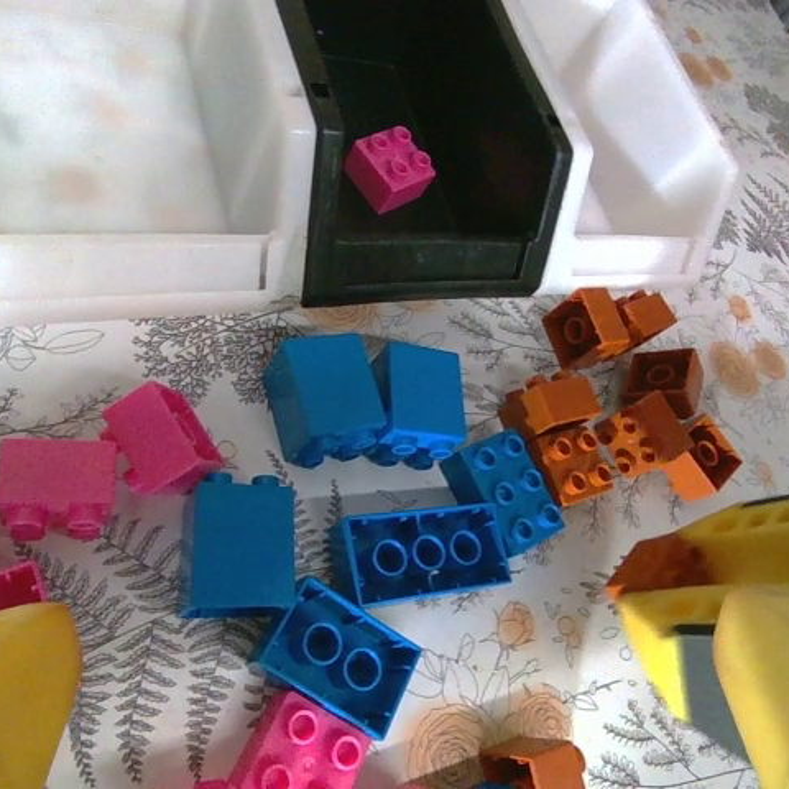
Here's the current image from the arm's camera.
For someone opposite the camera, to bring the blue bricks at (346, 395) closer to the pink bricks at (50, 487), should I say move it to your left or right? Right.
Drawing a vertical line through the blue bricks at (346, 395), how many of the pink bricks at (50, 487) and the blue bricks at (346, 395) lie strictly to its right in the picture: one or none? None.
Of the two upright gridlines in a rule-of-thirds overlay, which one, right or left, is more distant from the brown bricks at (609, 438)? Left.
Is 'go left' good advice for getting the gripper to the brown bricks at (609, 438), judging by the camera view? No.
